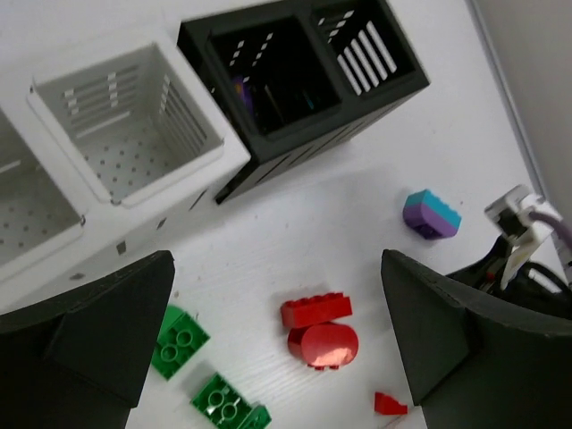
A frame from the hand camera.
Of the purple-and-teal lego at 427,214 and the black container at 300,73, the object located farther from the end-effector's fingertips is the purple-and-teal lego.
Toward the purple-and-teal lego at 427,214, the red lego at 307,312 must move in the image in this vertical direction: up.
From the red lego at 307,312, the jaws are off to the left as seen in the photo.
